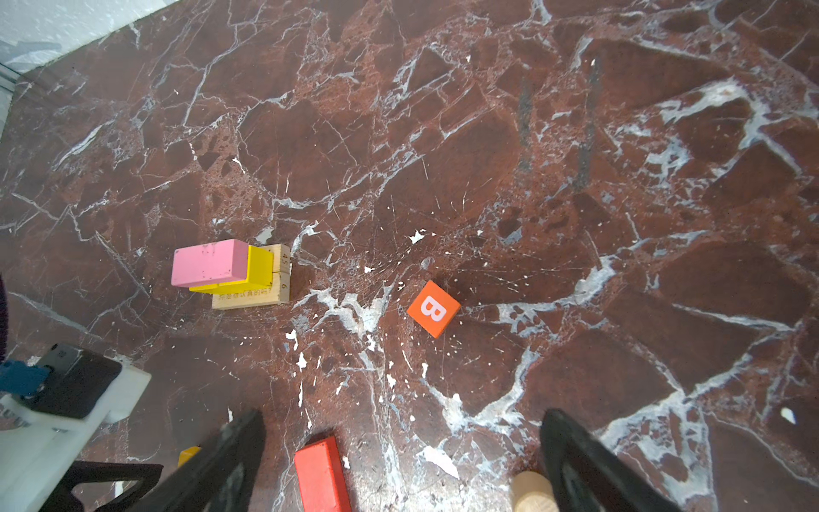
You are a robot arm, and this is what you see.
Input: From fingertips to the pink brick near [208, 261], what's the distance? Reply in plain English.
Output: Distance is 204 mm.
